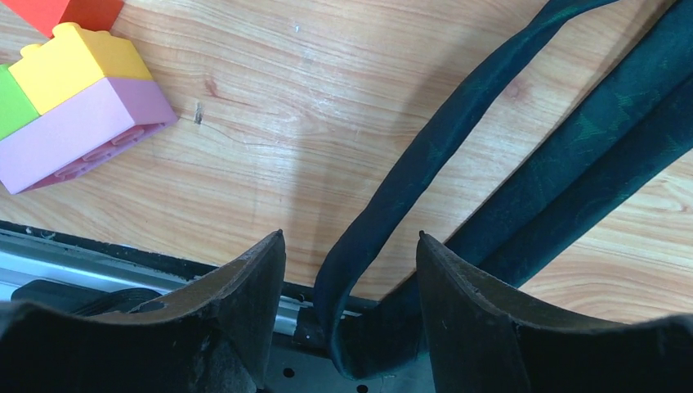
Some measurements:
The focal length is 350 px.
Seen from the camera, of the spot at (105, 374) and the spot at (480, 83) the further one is the spot at (480, 83).
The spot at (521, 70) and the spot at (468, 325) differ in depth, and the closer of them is the spot at (468, 325).
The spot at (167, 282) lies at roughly 19 centimetres from the camera.
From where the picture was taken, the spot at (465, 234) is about 17 centimetres away.
